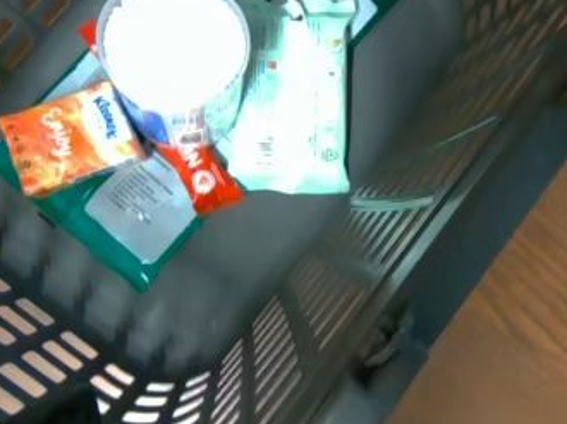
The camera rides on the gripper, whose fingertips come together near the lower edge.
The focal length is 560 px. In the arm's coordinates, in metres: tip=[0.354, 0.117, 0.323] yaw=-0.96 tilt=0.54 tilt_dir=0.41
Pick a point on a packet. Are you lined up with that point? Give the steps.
Packet: pixel (71, 139)
Spot straight below the gripper: (297, 314)
Offset right in the picture ≈ -0.138 m
Offset up in the picture ≈ 0.098 m
Picture right, in the arm's axes = (cos(yaw), sin(yaw)) = (cos(-0.96), sin(-0.96)) = (0.574, -0.819)
Picture up, in the arm's axes = (-sin(yaw), cos(yaw)) = (0.819, 0.574)
Move = offset right × picture right + offset up × picture up = -0.138 × (0.574, -0.819) + 0.098 × (0.819, 0.574) = (0.001, 0.169) m
New position = tip + move = (0.354, 0.117) + (0.001, 0.169) = (0.355, 0.286) m
Length of the move = √(0.001² + 0.169²) = 0.169 m
Lined up (within 0.02 m)? 0.169 ≥ 0.02, so no
